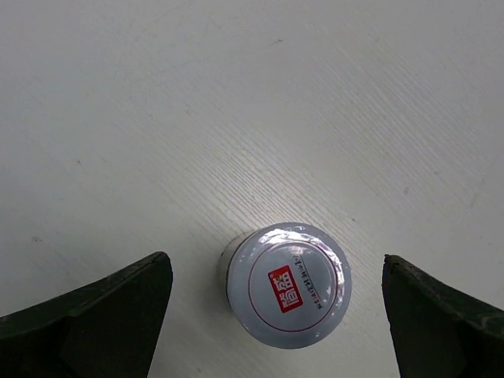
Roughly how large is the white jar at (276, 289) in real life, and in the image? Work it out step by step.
Real span ≈ 6.0 cm
Endpoints: (231, 306), (348, 263)
Span in the image = √((348 − 231)² + (306 − 263)²) = 125 px
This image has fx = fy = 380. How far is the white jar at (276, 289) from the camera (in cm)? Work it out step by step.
Distance from the camera = focal length × real span ÷ span in the image = 380 × 6.0 ÷ 125 = 18.2 cm
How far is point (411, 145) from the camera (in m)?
0.310
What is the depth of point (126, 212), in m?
0.254
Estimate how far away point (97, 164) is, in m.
0.252
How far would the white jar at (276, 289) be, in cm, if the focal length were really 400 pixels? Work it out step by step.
Distance from the camera = focal length × real span ÷ span in the image = 400 × 6.0 ÷ 125 = 19.2 cm
